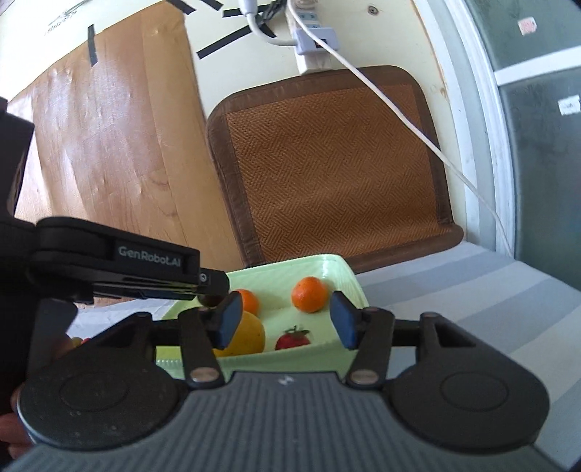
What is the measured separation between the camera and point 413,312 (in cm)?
22.9

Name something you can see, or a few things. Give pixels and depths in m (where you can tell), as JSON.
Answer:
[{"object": "light green tray", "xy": [346, 279]}, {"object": "strawberry", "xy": [292, 338]}, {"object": "white cable", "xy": [418, 134]}, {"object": "big yellow fruit", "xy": [247, 332], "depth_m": 0.184}]

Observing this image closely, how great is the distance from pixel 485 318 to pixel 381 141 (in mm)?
322

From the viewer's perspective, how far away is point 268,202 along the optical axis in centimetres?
42.8

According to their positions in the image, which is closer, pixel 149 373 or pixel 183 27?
pixel 149 373

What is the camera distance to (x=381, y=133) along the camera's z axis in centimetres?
40.7

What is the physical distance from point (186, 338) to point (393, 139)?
440 mm

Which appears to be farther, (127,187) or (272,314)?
(127,187)

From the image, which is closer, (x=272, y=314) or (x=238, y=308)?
(x=238, y=308)

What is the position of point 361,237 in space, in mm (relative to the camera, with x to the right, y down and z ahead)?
(130, 7, 447)

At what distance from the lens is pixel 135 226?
1.489 feet

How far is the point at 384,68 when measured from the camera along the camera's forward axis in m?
0.377

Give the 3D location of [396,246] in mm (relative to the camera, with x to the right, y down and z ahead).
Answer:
(178, 21, 404)

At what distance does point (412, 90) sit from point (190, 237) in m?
0.471

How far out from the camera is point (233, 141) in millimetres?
396

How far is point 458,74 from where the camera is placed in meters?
0.352

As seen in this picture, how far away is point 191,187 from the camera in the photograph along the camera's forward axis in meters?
0.436

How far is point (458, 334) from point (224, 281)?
0.503ft
